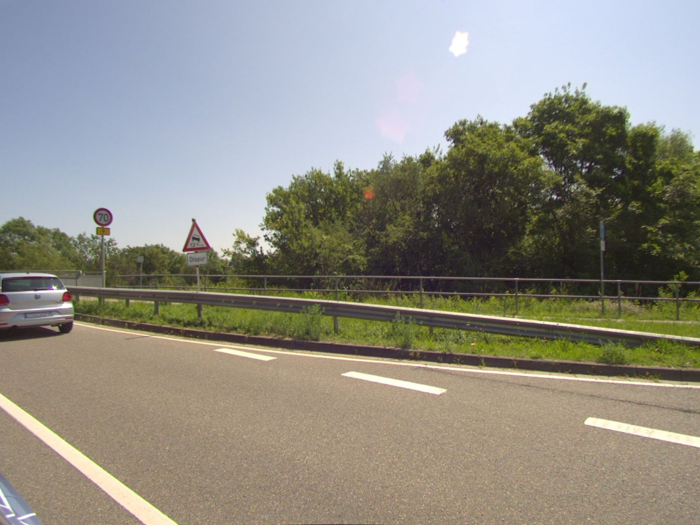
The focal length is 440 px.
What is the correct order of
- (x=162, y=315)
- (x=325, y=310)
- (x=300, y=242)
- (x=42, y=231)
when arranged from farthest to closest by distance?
(x=42, y=231), (x=300, y=242), (x=162, y=315), (x=325, y=310)

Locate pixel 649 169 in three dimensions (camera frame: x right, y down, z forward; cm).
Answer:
(1623, -488, 2413)

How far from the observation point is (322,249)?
26.5 meters

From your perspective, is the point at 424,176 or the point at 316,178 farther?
the point at 316,178

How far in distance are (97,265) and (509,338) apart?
7162 cm

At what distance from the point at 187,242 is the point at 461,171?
15.7 metres

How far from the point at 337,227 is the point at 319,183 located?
3.53 metres

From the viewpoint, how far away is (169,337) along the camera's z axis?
995cm

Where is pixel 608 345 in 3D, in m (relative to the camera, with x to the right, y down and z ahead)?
(4.13, 1.30, 7.10)

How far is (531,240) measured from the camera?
90.2 feet

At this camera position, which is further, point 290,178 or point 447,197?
point 290,178

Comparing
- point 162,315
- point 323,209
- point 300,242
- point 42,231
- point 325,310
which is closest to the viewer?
point 325,310

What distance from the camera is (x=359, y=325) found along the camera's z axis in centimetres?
939

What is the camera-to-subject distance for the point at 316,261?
2527 centimetres

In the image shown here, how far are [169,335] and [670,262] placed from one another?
2372 centimetres

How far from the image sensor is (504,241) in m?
23.6

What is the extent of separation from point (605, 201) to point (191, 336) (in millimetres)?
21765

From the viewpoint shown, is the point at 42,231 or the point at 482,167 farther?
the point at 42,231

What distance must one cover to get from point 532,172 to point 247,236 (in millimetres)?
19809

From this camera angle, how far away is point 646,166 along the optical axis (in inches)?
967

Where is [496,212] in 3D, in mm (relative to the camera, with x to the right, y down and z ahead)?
(7258, -2415, 21858)

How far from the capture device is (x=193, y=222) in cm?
1065

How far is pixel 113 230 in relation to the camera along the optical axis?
1404 cm
